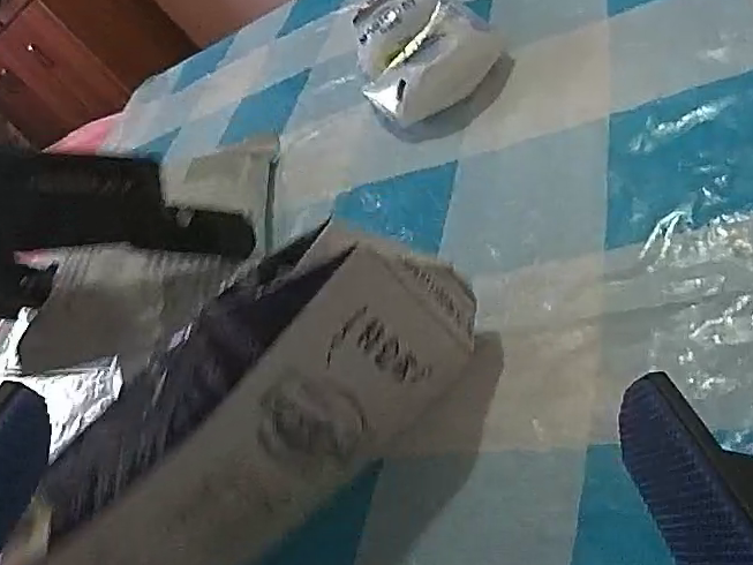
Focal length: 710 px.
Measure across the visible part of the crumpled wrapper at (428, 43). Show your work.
Real span ≈ 5.8 cm
Endpoints: (361, 77), (482, 17)
Span in the image = √((482 − 361)² + (77 − 17)²) = 135 px
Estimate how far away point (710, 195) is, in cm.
17.0
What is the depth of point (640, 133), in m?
0.20
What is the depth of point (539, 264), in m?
0.19
